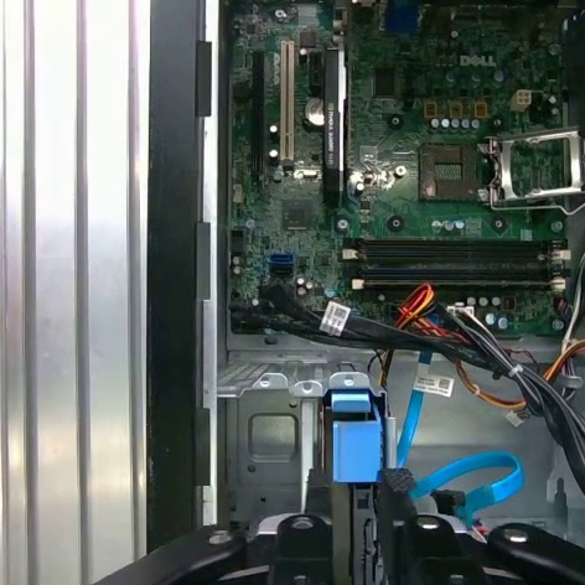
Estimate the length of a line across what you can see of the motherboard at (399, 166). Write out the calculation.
Actual span: about 24.3 cm
Edges: (231, 160), (569, 173)
Apparent span = sqrt((569 - 231)^2 + (173 - 160)^2) = 338 px
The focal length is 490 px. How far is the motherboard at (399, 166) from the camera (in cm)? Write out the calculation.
Distance = focal length * actual span / apparent span = 490 * 24.3 / 338 = 35.2 cm
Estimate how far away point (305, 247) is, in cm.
35.5
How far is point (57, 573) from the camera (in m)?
0.366
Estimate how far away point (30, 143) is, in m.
0.371
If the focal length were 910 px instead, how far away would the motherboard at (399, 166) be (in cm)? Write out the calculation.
Distance = focal length * actual span / apparent span = 910 * 24.3 / 338 = 65.4 cm
